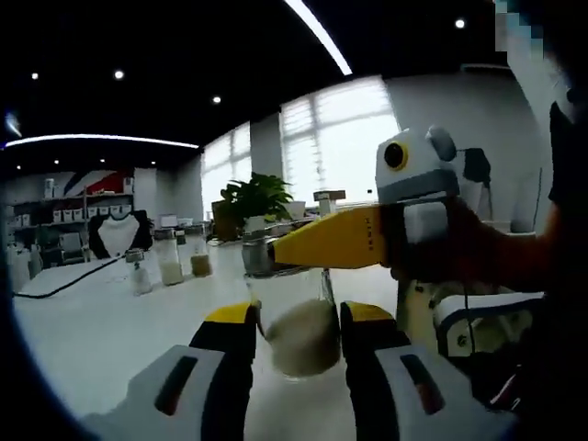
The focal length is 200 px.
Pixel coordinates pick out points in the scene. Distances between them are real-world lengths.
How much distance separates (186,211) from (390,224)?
5318mm

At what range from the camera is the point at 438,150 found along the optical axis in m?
0.128

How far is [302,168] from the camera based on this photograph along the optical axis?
2.689 metres

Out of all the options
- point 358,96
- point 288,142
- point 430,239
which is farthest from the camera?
point 288,142

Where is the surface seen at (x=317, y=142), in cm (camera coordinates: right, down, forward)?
(23.9, -106.3, 254.1)

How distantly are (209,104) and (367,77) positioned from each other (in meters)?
2.612

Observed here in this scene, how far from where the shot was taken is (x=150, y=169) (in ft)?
12.895

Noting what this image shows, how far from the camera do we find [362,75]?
6.813ft

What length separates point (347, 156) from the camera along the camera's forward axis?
2.349m

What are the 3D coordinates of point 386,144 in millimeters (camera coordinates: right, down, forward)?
(79, -68, 155)

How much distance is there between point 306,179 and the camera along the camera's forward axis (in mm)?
2677

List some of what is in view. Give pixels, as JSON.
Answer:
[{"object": "white tabletop", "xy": [101, 322]}]

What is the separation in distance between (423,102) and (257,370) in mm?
2730

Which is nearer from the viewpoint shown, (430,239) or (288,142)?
(430,239)

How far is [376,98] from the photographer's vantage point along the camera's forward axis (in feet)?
6.722

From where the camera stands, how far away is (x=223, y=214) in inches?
39.08

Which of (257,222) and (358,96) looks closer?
(257,222)

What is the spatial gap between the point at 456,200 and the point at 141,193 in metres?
5.505
